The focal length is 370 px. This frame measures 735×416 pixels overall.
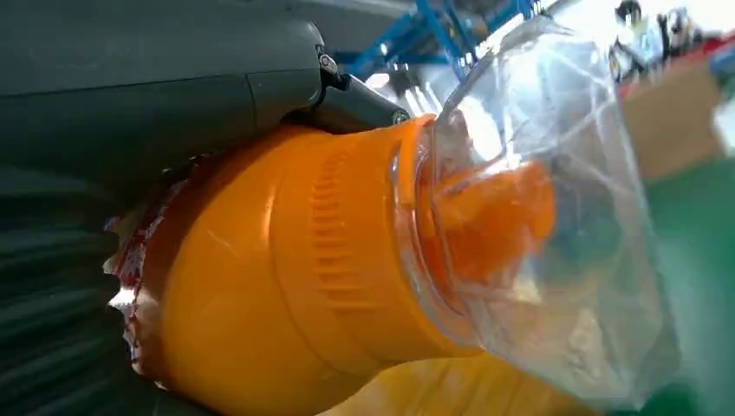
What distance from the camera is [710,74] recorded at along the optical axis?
1.438 feet
